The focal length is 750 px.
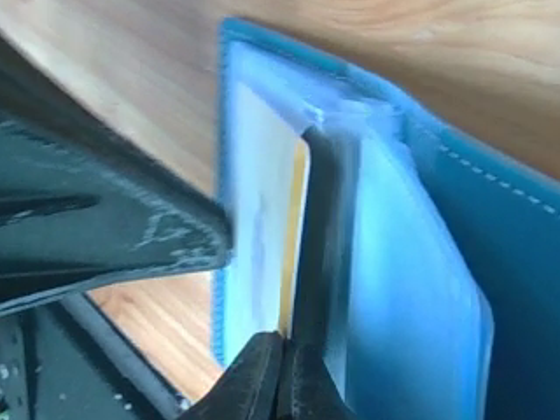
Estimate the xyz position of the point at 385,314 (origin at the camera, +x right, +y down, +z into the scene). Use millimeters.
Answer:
(19, 18, 129)

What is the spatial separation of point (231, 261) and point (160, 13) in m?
0.080

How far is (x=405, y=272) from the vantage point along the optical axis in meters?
0.125

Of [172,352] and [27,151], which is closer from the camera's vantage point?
[27,151]

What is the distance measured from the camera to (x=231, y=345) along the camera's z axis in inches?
8.48

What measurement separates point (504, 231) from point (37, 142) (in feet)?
0.335

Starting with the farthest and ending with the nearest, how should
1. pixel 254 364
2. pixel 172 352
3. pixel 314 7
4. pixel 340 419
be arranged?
1. pixel 172 352
2. pixel 314 7
3. pixel 254 364
4. pixel 340 419

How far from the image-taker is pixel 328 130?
0.135 metres

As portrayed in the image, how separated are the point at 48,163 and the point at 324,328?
7.7 centimetres

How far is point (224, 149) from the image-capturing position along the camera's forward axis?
0.672ft

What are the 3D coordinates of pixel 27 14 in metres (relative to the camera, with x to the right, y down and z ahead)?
(-0.100, -0.077, 0.308)

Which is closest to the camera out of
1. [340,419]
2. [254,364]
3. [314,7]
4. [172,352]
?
[340,419]

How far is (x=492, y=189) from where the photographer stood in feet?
0.437

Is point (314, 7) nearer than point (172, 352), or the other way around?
point (314, 7)

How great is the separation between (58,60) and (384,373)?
0.692 feet

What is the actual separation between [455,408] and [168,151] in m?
0.145

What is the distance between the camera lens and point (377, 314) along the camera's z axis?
0.131 metres

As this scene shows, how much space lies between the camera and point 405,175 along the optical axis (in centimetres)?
12.4

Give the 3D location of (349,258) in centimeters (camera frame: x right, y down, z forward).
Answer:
(1.3, 0.9, 13.7)

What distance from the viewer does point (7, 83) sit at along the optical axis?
17.2 cm

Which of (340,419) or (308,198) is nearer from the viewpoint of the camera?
(340,419)

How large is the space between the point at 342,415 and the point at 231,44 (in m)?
0.121

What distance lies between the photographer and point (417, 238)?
121 millimetres
